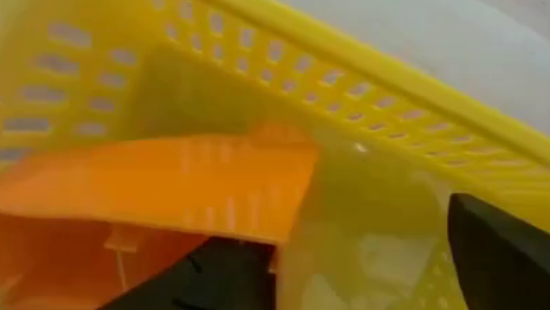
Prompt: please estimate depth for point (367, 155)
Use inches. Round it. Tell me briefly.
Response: From where the picture was taken, point (367, 155) is about 6 in away.

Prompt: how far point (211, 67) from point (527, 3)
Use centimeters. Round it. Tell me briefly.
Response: The vector from point (211, 67) to point (527, 3) has a length of 11 cm.

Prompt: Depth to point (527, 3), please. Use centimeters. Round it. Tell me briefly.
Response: Relative to the camera, point (527, 3) sits at a depth of 15 cm.

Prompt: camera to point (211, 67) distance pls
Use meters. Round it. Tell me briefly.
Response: Point (211, 67) is at a depth of 0.14 m.

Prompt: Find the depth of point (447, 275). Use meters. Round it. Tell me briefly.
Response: From the lens, point (447, 275) is about 0.15 m away.

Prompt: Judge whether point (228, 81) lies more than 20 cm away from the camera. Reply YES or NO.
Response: NO.

